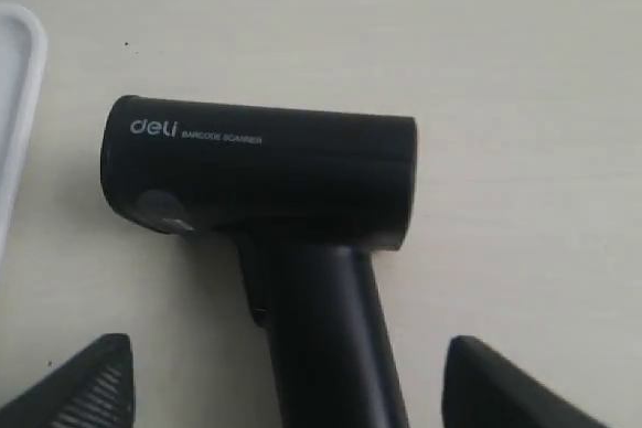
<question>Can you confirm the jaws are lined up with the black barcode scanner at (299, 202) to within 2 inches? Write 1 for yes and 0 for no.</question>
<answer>1</answer>
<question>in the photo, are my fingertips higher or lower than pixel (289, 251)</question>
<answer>Lower.</answer>
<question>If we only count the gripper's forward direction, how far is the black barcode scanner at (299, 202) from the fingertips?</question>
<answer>57 millimeters forward.</answer>
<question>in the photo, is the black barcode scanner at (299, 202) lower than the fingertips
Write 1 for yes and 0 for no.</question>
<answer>0.</answer>
